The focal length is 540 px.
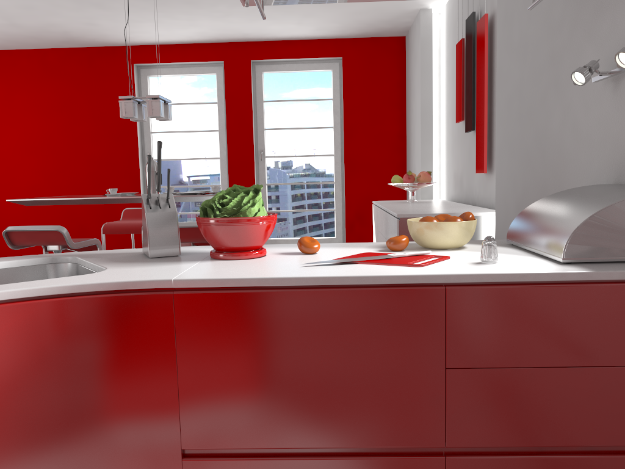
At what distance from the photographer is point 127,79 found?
6.00 m

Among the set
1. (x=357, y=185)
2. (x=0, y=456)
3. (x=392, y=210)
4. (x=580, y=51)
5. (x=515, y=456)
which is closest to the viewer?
(x=0, y=456)

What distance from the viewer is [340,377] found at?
1209 millimetres

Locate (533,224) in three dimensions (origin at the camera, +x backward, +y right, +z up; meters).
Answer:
(-1.49, 0.61, 0.03)

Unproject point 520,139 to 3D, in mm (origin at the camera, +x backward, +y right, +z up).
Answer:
(-2396, 923, 420)

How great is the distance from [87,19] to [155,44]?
104cm

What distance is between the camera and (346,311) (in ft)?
3.92

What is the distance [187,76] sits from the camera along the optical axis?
6.10 m

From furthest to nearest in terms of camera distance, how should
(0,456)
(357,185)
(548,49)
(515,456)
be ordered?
(357,185) > (548,49) > (515,456) > (0,456)

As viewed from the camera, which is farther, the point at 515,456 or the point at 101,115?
the point at 101,115

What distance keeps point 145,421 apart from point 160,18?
4585 mm

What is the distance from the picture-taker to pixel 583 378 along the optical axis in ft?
3.91

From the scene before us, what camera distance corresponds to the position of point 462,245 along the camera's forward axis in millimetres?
1564

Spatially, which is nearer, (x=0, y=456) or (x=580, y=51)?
(x=0, y=456)

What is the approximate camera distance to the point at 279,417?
4.02ft

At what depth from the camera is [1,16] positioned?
4819 millimetres

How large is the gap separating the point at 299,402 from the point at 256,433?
12 cm

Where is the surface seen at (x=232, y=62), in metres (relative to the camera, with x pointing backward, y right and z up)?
(-5.94, -0.88, 1.89)

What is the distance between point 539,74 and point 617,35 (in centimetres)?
60

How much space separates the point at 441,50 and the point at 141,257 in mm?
4243

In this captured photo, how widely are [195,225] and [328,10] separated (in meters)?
2.74

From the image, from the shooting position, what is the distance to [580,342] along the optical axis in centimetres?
118

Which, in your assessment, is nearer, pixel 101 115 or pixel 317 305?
pixel 317 305
